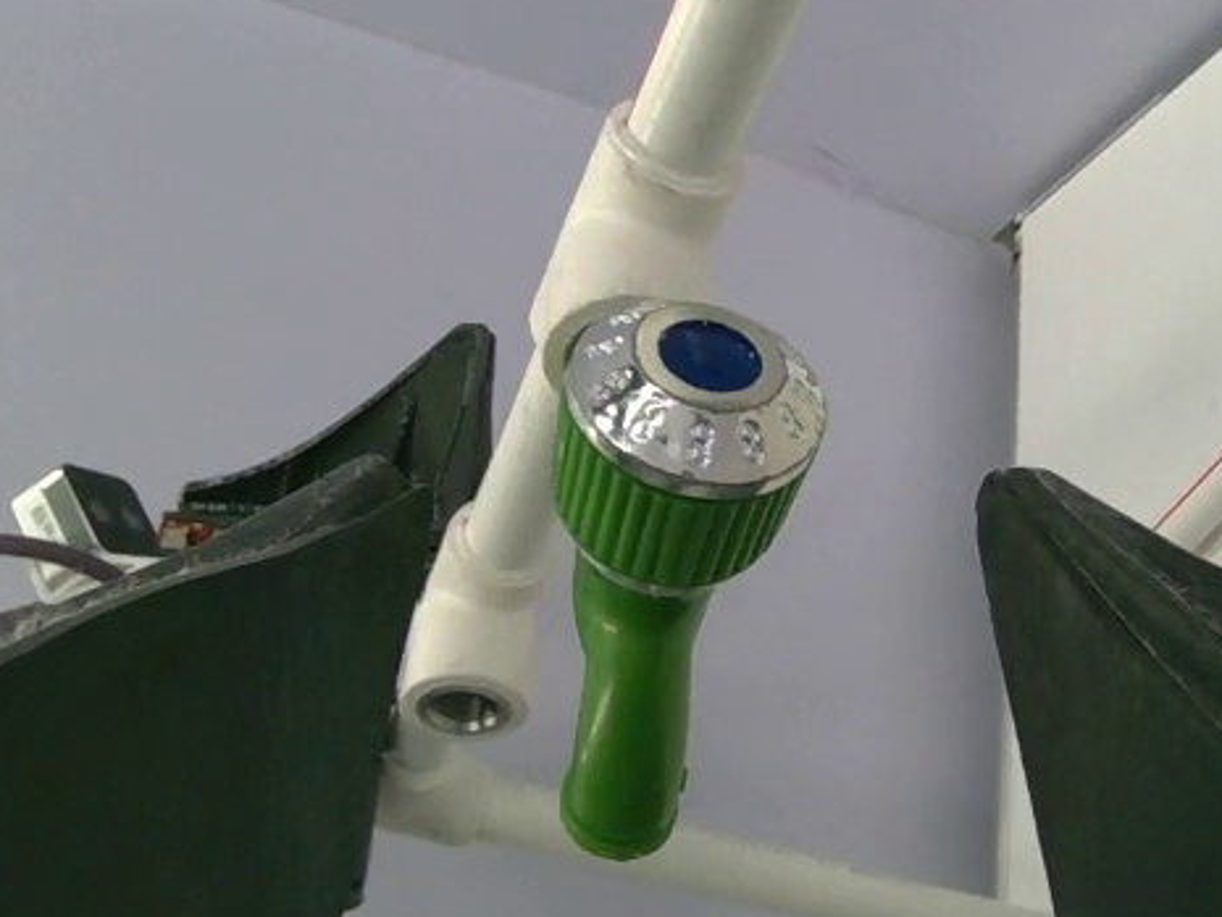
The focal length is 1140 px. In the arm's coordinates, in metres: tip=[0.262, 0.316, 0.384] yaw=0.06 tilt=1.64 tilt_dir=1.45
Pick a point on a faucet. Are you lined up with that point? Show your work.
Faucet: pixel (666, 518)
Where the gripper would land if lowered straight down: (700, 493)
Error right in the picture ≈ -0.008 m
Error up in the picture ≈ 0.002 m
Picture right, in the arm's axes = (cos(yaw), sin(yaw)) = (cos(0.06), sin(0.06)) = (0.998, 0.060)
Picture up, in the arm's axes = (-sin(yaw), cos(yaw)) = (-0.060, 0.998)
Move = error right · picture right + error up · picture up = -0.008 · (0.998, 0.060) + 0.002 · (-0.060, 0.998) = (-0.008, 0.002) m
New position = tip + move = (0.262, 0.316) + (-0.008, 0.002) = (0.254, 0.318) m
Distance to move = √((-0.008)² + 0.002²) = 0.008 m
Lined up (within 0.02 m)? 0.008 < 0.02, so yes
